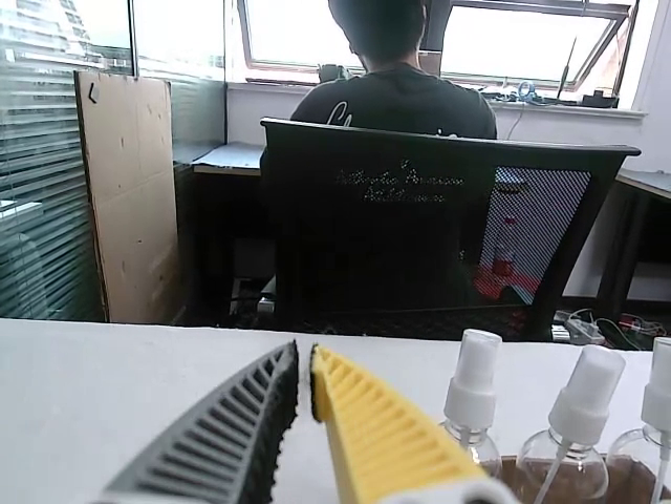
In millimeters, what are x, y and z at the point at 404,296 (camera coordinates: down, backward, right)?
(67, -742, 108)

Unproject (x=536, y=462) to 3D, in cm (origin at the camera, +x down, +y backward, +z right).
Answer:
(9.8, -22.5, 9.5)

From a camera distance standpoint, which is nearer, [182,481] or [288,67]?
[182,481]

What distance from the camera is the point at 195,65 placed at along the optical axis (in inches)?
64.36

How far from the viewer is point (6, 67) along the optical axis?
29.75 inches

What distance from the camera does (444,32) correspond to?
7.030ft

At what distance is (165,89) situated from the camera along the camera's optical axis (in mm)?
1312

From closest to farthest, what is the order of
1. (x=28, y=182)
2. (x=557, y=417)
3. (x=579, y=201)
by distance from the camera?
(x=557, y=417), (x=579, y=201), (x=28, y=182)

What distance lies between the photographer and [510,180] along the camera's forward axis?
0.644 metres

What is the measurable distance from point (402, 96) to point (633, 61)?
1.760m

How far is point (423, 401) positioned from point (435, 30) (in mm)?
2088

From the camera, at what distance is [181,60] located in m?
1.496

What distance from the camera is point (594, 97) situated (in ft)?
6.863

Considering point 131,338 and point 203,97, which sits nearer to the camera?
point 131,338

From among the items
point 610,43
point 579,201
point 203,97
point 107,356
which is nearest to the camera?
point 107,356

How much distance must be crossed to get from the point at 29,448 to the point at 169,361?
0.134 metres

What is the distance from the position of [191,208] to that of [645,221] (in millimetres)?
1866

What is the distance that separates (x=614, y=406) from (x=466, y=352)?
27.7cm

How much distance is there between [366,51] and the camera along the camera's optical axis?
95.7cm

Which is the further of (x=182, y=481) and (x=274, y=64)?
(x=274, y=64)

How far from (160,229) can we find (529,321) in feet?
3.270

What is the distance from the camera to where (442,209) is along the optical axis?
0.667 meters

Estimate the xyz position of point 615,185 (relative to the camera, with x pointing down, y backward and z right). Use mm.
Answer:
(-308, -2134, 1259)
